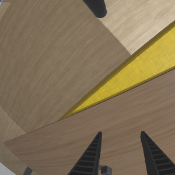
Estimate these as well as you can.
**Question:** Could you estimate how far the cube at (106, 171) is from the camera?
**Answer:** about 21 cm

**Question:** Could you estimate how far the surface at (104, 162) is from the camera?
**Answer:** about 22 cm

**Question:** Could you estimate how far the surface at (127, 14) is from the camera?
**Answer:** about 66 cm

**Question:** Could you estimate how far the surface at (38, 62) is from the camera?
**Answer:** about 94 cm

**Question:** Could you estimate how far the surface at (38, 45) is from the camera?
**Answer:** about 89 cm

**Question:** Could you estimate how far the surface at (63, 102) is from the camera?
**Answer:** about 104 cm

